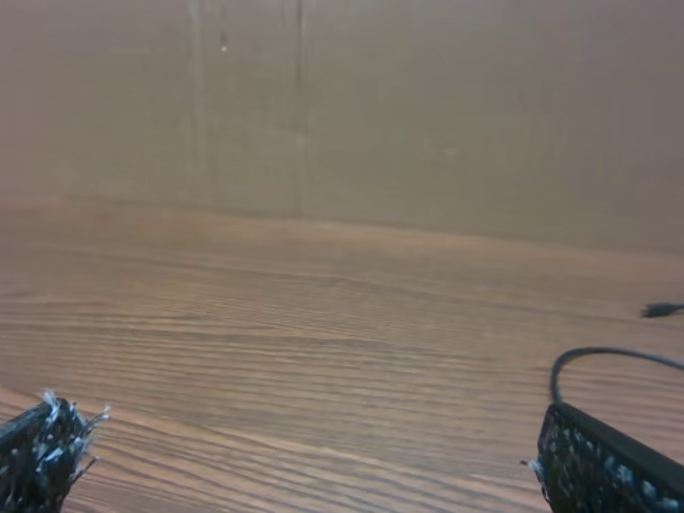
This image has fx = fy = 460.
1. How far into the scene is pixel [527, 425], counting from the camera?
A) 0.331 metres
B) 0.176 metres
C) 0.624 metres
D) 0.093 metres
A) 0.331 metres
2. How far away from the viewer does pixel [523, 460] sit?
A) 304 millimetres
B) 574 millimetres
A) 304 millimetres
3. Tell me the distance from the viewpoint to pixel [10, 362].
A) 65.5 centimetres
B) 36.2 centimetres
B) 36.2 centimetres
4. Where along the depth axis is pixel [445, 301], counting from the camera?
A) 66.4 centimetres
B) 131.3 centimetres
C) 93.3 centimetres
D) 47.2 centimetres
D) 47.2 centimetres
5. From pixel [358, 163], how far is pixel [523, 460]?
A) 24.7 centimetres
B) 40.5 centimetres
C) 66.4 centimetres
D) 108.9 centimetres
B) 40.5 centimetres
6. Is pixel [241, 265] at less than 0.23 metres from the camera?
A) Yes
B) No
B) No
